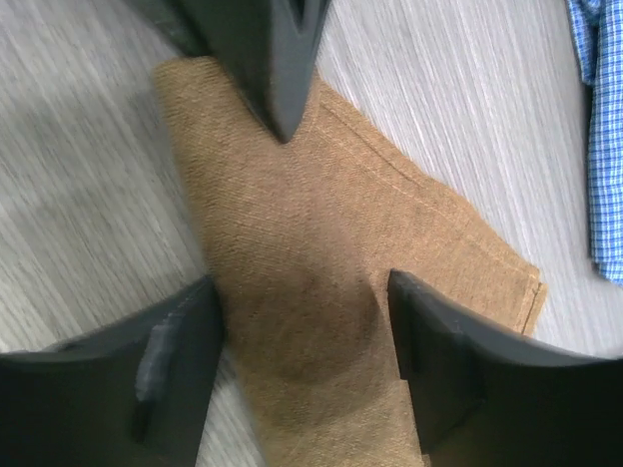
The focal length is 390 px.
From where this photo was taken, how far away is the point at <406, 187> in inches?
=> ~8.0 inches
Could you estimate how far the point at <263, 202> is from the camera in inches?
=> ~5.0 inches
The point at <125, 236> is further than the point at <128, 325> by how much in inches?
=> ~1.8 inches
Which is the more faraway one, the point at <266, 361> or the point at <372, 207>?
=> the point at <372, 207>
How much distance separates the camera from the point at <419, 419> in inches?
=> ~4.2 inches
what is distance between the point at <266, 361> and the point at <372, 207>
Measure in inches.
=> ~3.5 inches
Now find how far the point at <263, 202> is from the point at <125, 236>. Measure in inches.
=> ~2.0 inches
